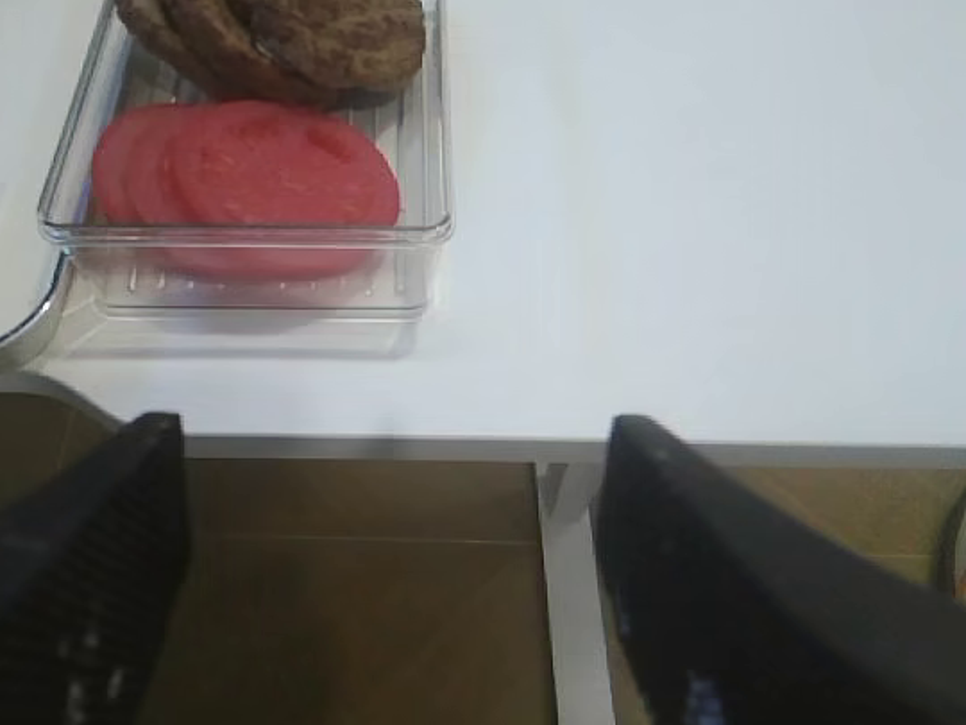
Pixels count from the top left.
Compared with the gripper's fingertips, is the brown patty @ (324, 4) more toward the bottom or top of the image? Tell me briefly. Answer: The brown patty @ (324, 4) is nearer the top of the image than the gripper's fingertips.
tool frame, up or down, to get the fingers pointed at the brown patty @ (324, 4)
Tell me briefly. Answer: The gripper should go up.
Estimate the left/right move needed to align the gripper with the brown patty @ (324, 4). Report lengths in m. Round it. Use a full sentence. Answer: The left/right gap between the gripper fingers and the brown patty @ (324, 4) measures 0.03 m to the left.
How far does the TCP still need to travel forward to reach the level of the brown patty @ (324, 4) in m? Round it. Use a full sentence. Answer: Counting only the direction the gripper points, the brown patty @ (324, 4) is ahead of the jaw tips by 0.26 m.
